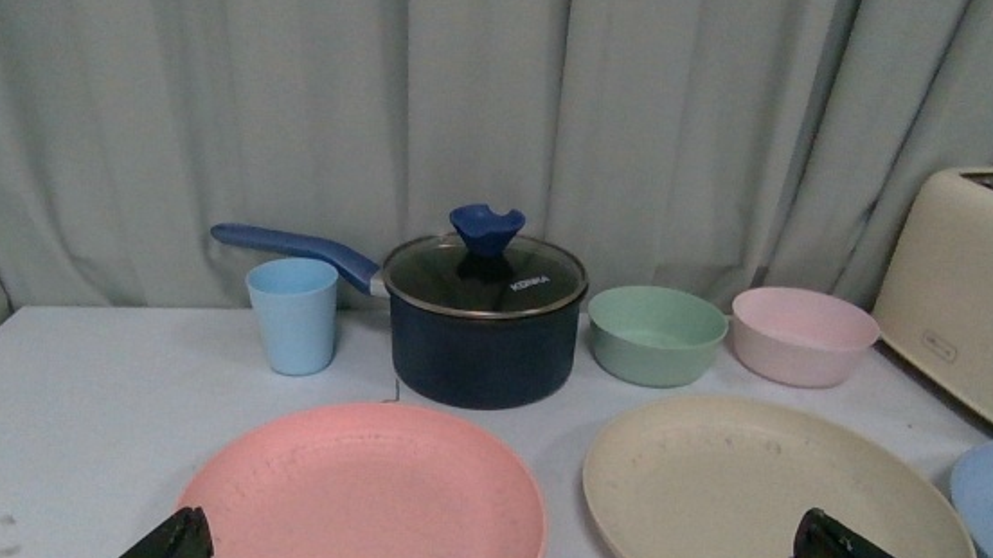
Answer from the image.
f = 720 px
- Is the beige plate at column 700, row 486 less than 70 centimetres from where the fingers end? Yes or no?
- yes
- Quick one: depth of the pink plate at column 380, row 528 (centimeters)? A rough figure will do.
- The pink plate at column 380, row 528 sits about 46 centimetres away.
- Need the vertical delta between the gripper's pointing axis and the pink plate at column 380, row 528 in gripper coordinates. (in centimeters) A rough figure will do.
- 25 centimetres down in the tool frame.
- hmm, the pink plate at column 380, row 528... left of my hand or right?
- Left!
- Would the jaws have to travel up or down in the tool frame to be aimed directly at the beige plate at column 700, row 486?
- Shift down.
